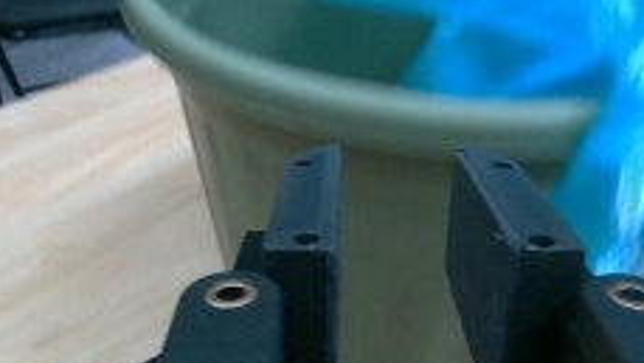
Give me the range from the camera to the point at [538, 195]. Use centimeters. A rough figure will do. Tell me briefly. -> The point at [538, 195] is at a depth of 9 cm.
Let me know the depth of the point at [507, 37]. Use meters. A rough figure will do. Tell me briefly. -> The distance between the lens and the point at [507, 37] is 0.17 m.
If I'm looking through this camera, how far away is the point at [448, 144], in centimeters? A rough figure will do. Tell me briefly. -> Measured from the camera, the point at [448, 144] is 15 cm away.
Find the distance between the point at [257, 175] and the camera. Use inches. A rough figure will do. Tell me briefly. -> The z-distance from the camera to the point at [257, 175] is 7 in.
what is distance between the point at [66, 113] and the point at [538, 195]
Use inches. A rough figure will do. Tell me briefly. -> Taking depth into account, the point at [66, 113] and the point at [538, 195] are 19 in apart.
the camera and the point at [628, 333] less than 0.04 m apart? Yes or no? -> no
